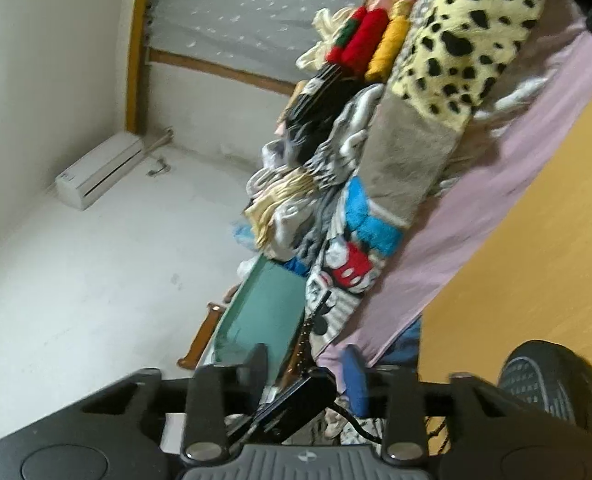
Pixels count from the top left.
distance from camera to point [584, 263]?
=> 0.22 metres.
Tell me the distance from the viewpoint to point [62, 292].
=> 1.65 metres.
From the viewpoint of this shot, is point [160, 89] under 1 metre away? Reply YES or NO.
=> NO.
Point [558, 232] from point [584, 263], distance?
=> 0.06 metres.
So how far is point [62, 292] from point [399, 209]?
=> 1.93 metres.
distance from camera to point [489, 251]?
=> 0.41 metres.
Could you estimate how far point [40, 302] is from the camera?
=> 1.55 metres.
